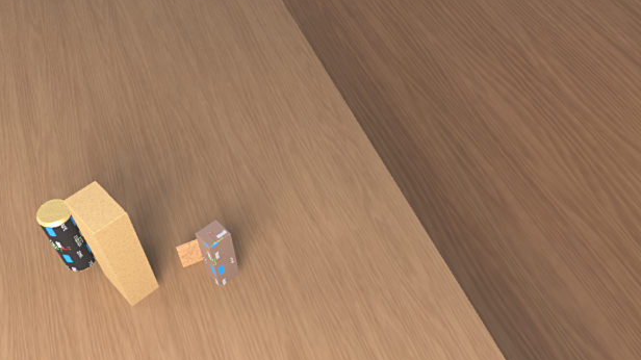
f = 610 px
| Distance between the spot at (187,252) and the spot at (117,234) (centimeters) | 16.2 |
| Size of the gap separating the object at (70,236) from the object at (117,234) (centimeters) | 3.1 |
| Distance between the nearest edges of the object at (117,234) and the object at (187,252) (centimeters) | 4.9 |
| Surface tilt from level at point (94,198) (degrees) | 0 |
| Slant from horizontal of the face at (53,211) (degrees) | 0 |
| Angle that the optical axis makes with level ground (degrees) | 51 |
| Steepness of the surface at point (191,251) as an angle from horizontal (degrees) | 90 |
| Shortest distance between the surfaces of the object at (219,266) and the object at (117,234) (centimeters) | 7.9 |
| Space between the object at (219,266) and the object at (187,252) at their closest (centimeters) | 2.4 |
